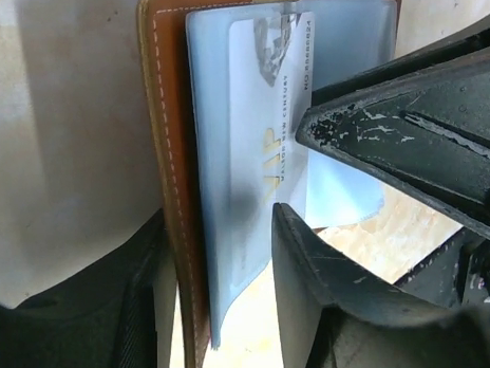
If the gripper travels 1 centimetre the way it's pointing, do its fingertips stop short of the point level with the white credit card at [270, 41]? Yep.
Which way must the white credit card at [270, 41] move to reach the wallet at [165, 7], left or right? Left.
